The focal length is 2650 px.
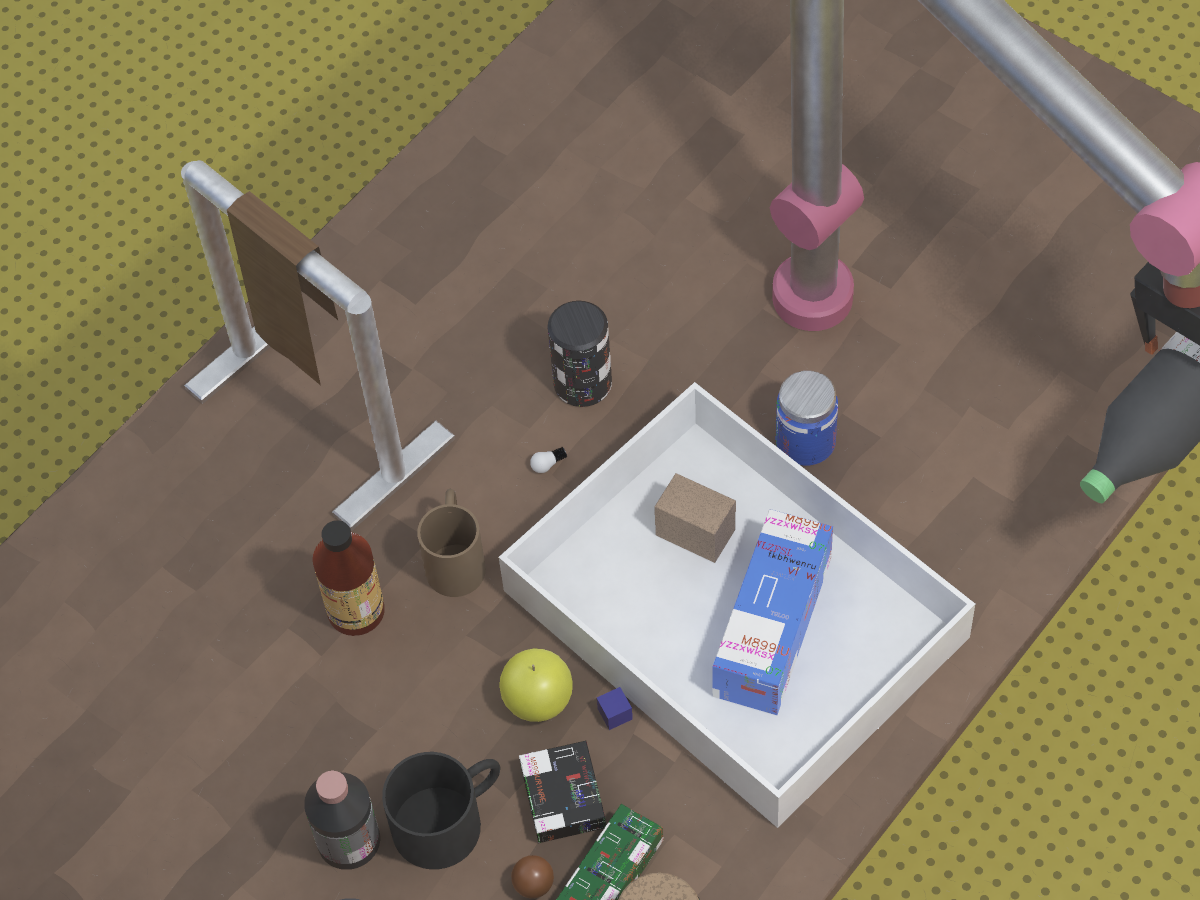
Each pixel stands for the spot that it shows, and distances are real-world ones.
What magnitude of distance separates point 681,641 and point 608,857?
271 millimetres

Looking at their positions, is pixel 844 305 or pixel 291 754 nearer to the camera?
pixel 291 754

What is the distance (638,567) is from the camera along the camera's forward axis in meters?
2.857

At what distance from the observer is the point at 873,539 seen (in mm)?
2803

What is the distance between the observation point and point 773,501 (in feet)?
9.492

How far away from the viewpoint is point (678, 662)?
279.6 centimetres

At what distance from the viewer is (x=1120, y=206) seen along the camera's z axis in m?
3.083

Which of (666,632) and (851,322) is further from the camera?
(851,322)

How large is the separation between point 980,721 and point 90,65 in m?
1.713

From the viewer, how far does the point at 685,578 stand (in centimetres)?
284.8

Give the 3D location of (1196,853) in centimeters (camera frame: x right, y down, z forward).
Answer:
(75.0, 50.7, 332.6)

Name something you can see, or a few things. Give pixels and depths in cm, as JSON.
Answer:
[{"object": "jar", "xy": [807, 417], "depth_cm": 283.3}]

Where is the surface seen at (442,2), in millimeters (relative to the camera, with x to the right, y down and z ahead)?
(-245, -695, 4109)

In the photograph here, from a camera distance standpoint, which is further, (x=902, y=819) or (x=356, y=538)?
(x=902, y=819)

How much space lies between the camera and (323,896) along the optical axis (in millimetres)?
2679

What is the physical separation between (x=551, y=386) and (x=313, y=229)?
1.009 m

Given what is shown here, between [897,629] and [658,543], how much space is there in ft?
0.903

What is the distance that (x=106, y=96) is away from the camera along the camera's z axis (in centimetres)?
404.0
